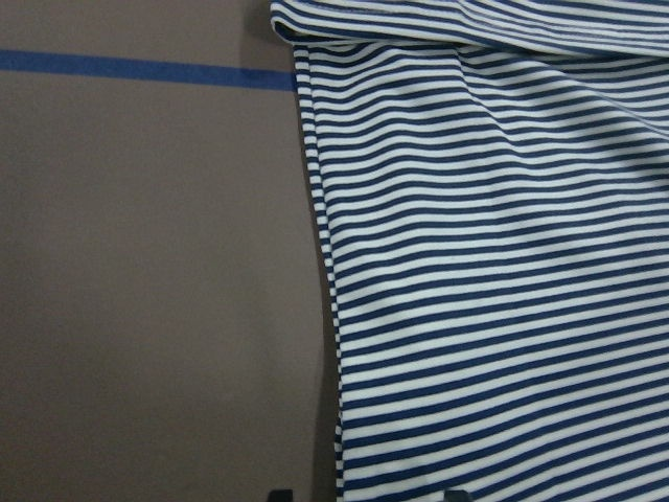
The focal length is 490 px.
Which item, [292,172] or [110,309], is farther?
[292,172]

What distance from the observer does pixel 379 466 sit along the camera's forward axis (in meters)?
0.178

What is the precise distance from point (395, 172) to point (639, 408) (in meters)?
0.143

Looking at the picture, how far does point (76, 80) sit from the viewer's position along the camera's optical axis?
0.672 feet

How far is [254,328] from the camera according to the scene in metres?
0.188

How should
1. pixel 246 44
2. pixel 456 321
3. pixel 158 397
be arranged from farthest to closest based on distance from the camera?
1. pixel 246 44
2. pixel 456 321
3. pixel 158 397

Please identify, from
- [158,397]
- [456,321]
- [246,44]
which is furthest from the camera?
[246,44]

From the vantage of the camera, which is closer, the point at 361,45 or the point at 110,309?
the point at 110,309

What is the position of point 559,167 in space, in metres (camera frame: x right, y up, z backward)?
(0.108, 0.041, -0.233)

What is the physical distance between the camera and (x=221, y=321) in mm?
187

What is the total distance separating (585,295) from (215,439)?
0.166m

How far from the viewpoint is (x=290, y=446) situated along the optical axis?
178mm

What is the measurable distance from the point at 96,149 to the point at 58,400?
0.321ft

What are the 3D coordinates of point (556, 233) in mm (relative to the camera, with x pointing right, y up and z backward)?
(100, 9, -219)

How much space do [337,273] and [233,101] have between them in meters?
0.089

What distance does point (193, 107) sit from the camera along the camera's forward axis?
210mm

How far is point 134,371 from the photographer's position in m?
0.177

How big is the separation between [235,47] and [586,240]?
182 mm

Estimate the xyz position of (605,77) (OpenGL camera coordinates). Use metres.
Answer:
(0.142, 0.093, -0.255)

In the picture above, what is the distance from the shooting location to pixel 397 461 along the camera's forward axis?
0.179 m

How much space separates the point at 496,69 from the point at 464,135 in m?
0.046

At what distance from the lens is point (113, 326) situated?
18.0cm

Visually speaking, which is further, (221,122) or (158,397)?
(221,122)
